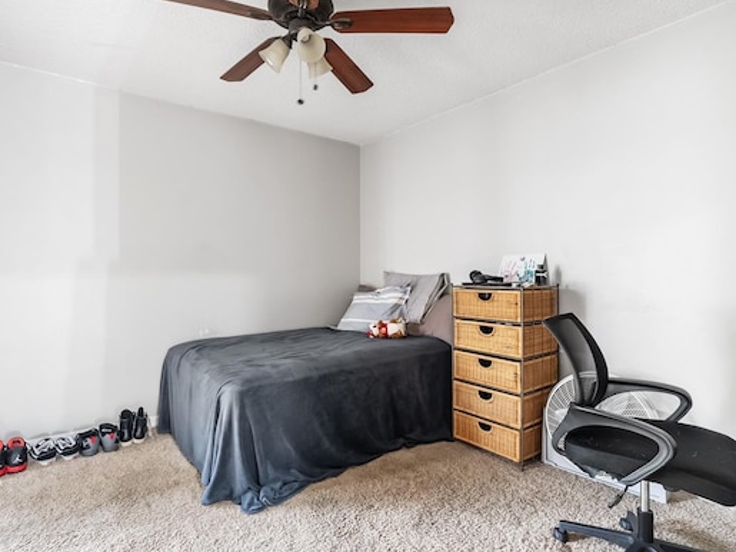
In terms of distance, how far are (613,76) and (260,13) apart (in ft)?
6.50

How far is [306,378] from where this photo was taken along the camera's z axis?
2.26 m

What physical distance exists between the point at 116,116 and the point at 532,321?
2968mm

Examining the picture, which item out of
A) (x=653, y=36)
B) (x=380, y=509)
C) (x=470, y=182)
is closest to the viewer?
(x=380, y=509)

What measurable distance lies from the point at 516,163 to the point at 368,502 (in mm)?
2284

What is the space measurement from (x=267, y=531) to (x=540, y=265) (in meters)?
2.15

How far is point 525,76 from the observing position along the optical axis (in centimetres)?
282

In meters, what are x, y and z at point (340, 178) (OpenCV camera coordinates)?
(-0.27, -0.93, 4.04)

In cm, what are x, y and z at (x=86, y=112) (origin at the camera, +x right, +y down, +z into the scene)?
(-184, -107, 269)

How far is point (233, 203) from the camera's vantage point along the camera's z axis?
131 inches

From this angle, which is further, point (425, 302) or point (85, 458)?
point (425, 302)

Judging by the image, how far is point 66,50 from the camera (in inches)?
90.1

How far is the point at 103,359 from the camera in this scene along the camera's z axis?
2758mm

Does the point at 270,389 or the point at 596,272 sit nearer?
the point at 270,389

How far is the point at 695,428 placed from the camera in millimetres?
1745

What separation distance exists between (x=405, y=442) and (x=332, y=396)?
631 mm

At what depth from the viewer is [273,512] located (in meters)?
1.93

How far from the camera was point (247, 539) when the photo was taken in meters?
1.74

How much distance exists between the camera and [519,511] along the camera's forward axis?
200 centimetres

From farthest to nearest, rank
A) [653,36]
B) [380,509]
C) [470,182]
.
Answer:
1. [470,182]
2. [653,36]
3. [380,509]

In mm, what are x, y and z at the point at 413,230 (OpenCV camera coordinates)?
(383, -387, 3693)

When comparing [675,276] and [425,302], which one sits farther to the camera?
[425,302]

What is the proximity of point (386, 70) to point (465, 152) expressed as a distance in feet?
3.05
